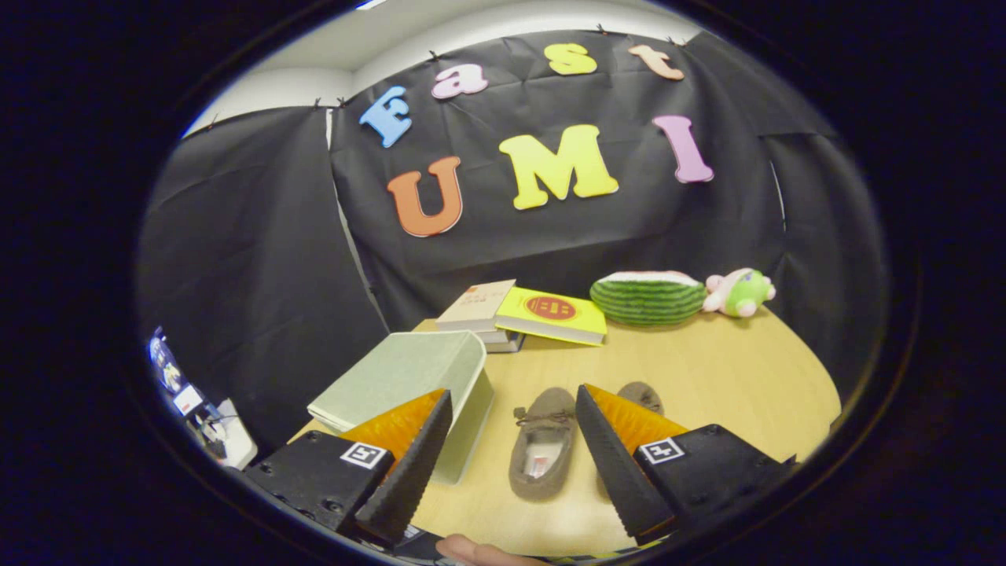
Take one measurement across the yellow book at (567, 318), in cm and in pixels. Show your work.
Real size ≈ 26.2 cm
Endpoints: (500, 306), (606, 326)
Size in the image = √((606 − 500)² + (326 − 306)²) = 108 px
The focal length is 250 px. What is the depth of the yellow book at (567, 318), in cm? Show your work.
Depth = focal length × real size / size in the image = 250 × 26.2 / 108 = 60.6 cm
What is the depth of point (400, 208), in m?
0.963
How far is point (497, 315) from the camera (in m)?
0.576
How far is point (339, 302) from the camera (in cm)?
91.7
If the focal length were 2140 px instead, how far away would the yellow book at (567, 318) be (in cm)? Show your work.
Depth = focal length × real size / size in the image = 2140 × 26.2 / 108 = 519.1 cm
